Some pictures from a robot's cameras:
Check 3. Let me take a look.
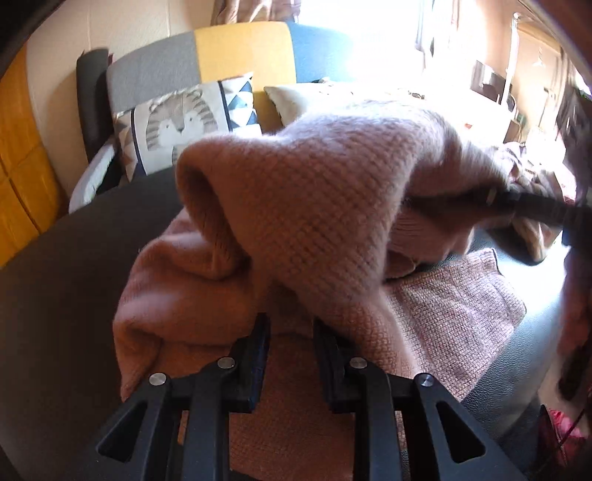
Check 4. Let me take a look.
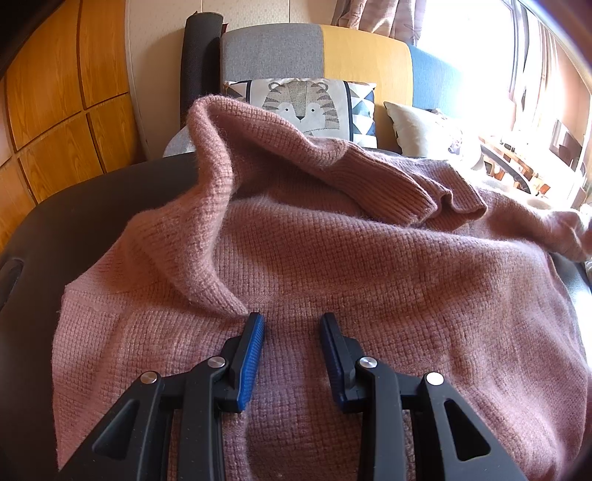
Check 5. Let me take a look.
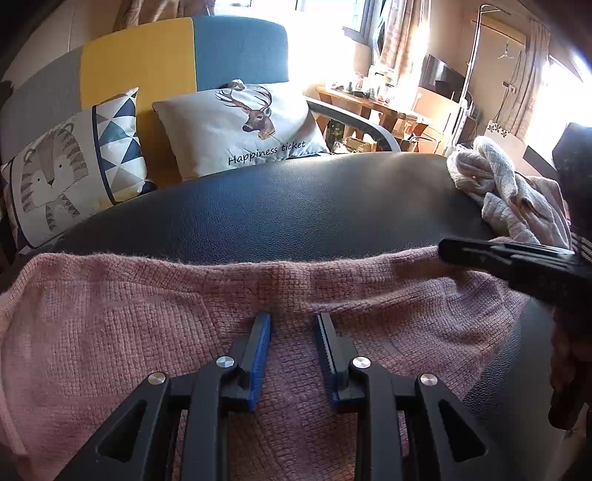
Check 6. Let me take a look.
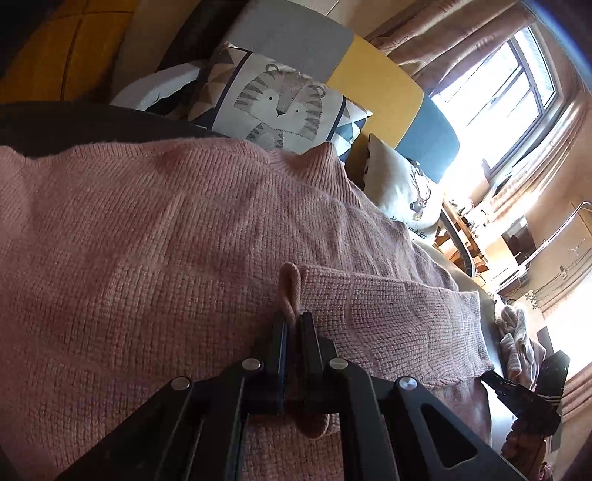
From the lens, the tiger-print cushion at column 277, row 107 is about 52.2 centimeters away.
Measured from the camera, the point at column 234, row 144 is 18.4 centimeters away.
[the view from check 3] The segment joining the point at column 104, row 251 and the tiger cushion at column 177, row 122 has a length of 58.8 centimeters.
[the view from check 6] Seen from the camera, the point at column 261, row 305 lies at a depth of 12.5 centimeters.
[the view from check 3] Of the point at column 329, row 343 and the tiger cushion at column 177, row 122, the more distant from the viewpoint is the tiger cushion at column 177, row 122.
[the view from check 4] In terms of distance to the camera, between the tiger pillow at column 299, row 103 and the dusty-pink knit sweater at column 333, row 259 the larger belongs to the tiger pillow.
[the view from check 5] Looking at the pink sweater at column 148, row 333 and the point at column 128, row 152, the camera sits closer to the pink sweater at column 148, row 333.
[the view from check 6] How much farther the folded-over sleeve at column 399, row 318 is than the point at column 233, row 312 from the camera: 5.6 centimeters.
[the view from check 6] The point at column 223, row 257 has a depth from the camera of 12.9 centimeters.
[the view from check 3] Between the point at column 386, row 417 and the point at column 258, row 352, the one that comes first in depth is the point at column 386, row 417.
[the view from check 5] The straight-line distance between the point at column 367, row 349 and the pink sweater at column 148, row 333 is 12.2 centimeters.
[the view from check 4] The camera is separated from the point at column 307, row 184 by 17.0 centimeters.
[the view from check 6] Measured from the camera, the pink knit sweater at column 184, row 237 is 12.3 centimeters away.
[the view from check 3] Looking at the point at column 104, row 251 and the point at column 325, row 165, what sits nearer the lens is the point at column 325, row 165.
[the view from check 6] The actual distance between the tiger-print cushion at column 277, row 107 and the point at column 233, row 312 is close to 60.5 centimeters.
